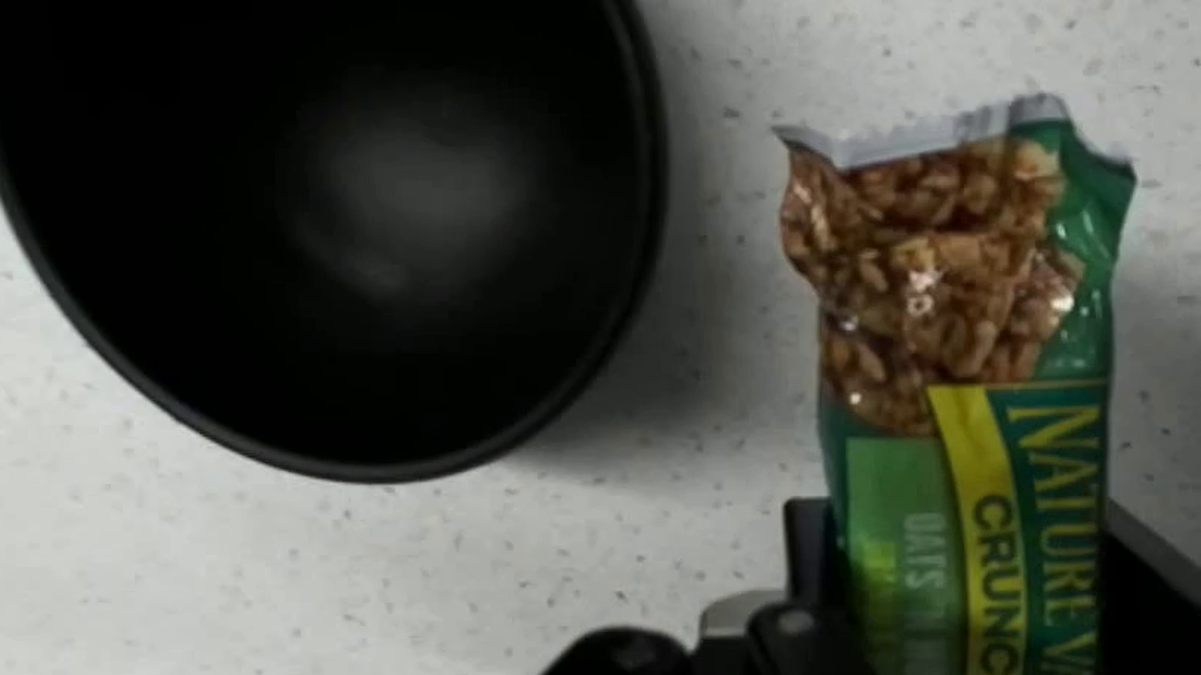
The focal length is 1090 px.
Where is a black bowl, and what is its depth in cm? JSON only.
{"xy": [326, 122], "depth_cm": 23.4}
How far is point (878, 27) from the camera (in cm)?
22.8
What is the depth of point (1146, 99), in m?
0.225
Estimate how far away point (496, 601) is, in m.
0.290
